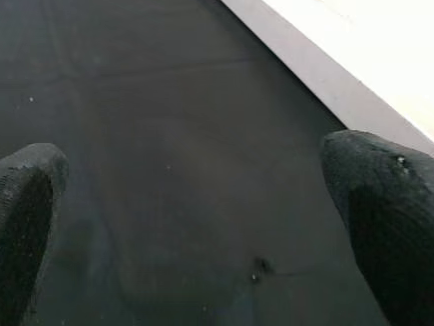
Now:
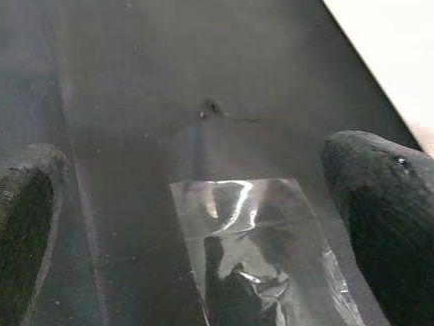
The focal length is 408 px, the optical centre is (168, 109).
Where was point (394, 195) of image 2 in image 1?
on the gripper
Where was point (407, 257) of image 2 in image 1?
on the gripper
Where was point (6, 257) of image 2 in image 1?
on the gripper
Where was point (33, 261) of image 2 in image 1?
on the gripper
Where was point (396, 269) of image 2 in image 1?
on the gripper
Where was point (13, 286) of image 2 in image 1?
on the gripper
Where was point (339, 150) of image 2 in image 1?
on the gripper
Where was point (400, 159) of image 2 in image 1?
on the gripper
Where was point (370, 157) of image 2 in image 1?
on the gripper
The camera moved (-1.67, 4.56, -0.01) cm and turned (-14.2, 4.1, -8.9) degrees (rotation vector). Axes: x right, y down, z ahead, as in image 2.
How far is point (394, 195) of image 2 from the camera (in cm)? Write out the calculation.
In image 1: it moves with the camera, so can't triangulate
Depth by eye ≈ 7.2 cm
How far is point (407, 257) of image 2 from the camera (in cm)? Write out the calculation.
In image 1: it moves with the camera, so can't triangulate
Depth by eye ≈ 6.8 cm
